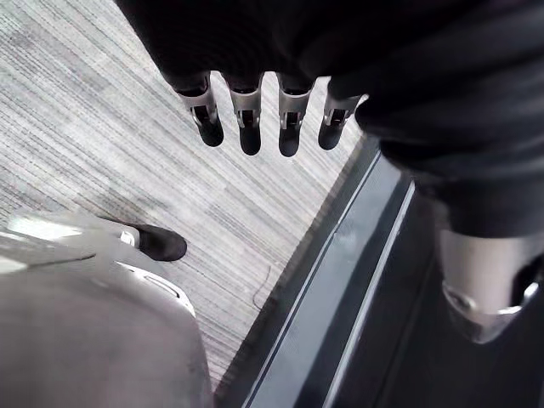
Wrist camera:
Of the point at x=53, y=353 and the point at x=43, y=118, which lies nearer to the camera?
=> The point at x=53, y=353.
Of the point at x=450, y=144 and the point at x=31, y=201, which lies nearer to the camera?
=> The point at x=450, y=144.
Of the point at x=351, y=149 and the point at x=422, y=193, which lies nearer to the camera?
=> The point at x=422, y=193.
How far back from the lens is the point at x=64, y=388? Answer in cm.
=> Approx. 8 cm.
